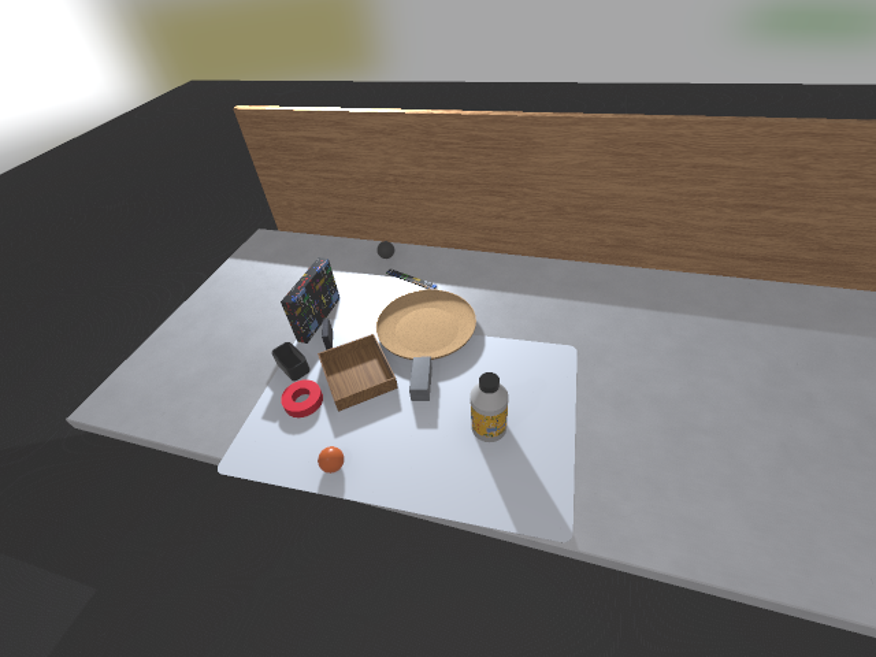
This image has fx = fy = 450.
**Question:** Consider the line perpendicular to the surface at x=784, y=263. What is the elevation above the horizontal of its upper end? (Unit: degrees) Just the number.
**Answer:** 0

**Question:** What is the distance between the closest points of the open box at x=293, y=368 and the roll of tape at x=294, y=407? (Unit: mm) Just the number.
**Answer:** 21

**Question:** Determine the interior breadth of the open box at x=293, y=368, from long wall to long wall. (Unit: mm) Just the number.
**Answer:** 34

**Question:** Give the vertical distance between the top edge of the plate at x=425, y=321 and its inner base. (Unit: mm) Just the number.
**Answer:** 22

